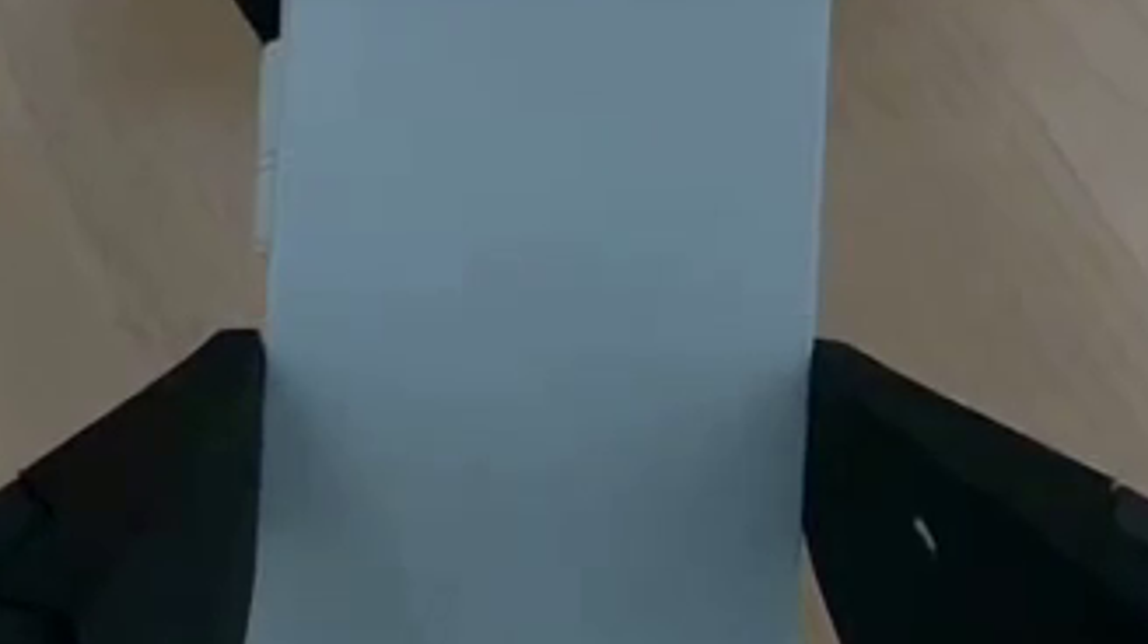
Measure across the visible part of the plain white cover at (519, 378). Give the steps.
Physical size ≈ 4.7 cm
Edges: (272, 366), (804, 392)
Size in pixels = √((804 − 272)² + (392 − 366)²) = 533 px
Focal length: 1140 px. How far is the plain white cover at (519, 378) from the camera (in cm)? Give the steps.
Distance = focal length × physical size ÷ size in pixels = 1140 × 4.7 ÷ 533 = 10.1 cm
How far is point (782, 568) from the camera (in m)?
0.099
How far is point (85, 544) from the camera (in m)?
0.066
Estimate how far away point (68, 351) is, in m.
0.186
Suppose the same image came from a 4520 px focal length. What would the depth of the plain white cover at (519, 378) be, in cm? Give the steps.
Distance = focal length × physical size ÷ size in pixels = 4520 × 4.7 ÷ 533 = 39.9 cm
